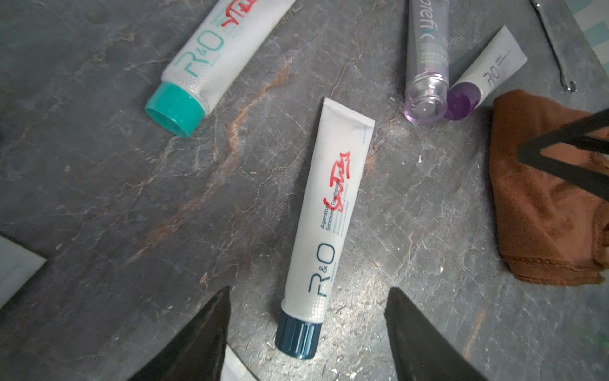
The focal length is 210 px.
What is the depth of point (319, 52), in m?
0.188
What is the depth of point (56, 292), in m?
0.121
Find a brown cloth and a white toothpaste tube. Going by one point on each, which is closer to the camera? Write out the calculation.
Brown cloth: pixel (553, 218), depth ≈ 19.8 cm
White toothpaste tube: pixel (502, 58), depth ≈ 24.4 cm
Depths: 19.8 < 24.4
Answer: brown cloth
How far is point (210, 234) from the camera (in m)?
0.146
